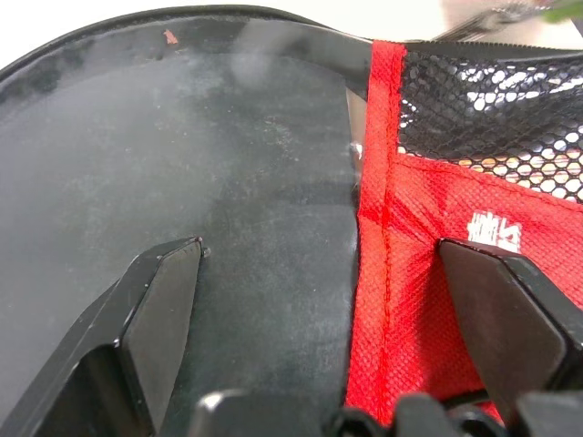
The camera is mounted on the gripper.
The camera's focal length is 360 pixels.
- depth at point [569, 215]: 10.6 cm
- closest to lens, point [218, 369] or point [44, 160]: point [218, 369]
- point [376, 372] range from camera: 8.6 cm
- point [299, 212] depth estimate: 11.5 cm
- measured depth of point [311, 266]: 10.7 cm
- lens-to-point [284, 86] distance: 14.0 cm
- point [376, 372] / point [569, 215] distance: 7.6 cm
